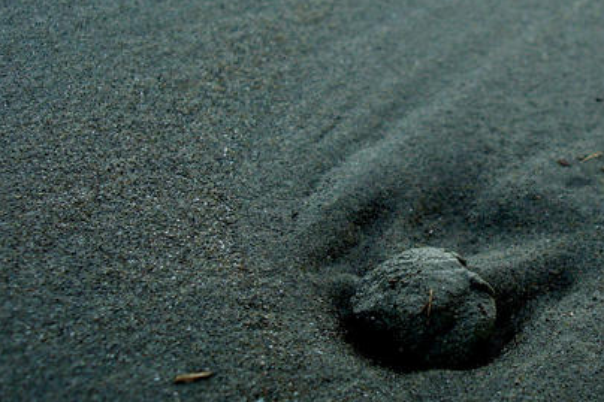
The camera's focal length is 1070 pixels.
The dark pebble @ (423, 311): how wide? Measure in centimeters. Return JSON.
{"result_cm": 4.5}
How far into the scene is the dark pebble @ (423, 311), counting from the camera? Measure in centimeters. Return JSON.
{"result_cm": 32.5}
